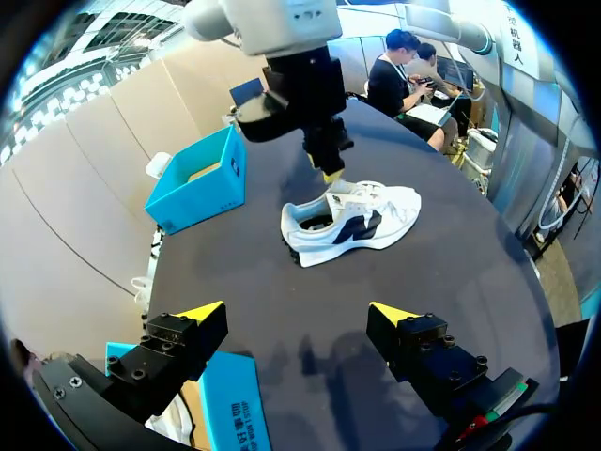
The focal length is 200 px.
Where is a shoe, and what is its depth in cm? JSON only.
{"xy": [370, 215], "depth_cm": 32.6}
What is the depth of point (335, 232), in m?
0.325
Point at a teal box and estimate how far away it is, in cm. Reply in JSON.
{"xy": [178, 204], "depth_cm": 49.9}
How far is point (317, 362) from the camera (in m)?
0.268
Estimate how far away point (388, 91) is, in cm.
102.9
